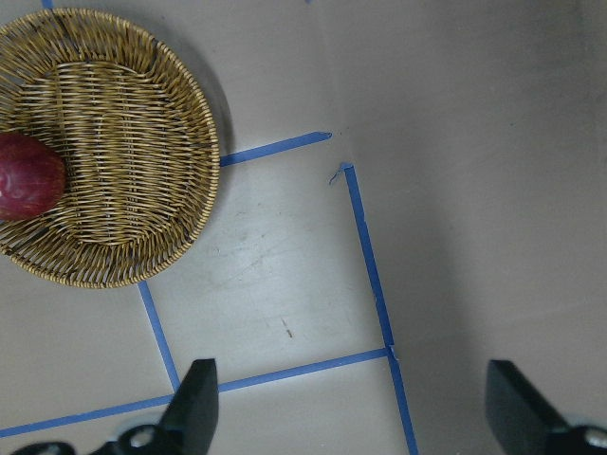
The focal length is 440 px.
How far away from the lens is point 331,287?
1.488 feet

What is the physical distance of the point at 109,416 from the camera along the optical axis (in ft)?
1.598

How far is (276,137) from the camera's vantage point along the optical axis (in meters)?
0.425

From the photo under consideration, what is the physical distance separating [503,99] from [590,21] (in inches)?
3.97

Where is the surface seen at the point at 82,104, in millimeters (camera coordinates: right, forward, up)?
(-214, 416, 116)

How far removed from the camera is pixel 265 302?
45.8 centimetres

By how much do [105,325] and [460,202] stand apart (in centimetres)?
38.9

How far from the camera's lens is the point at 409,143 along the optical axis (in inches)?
16.67

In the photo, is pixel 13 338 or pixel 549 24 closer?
pixel 549 24

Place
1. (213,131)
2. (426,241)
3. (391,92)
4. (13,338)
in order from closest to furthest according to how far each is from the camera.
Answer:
(213,131) → (391,92) → (426,241) → (13,338)

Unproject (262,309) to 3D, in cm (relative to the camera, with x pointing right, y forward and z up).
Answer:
(-4.8, 46.0, -8.7)

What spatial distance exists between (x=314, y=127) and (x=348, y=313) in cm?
19.3

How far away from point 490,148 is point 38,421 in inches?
22.27

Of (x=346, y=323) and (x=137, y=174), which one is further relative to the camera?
(x=346, y=323)

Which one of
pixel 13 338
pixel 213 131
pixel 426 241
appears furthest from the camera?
pixel 13 338

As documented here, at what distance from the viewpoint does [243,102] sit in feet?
1.377

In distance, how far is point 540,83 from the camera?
409 millimetres

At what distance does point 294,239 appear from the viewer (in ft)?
1.458

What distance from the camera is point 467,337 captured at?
46.1cm

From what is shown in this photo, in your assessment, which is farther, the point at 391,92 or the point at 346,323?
the point at 346,323

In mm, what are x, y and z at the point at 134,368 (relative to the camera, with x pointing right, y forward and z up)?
(-188, 475, -154)

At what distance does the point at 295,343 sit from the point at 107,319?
20.1 centimetres

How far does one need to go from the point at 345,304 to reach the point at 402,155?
16.2 cm
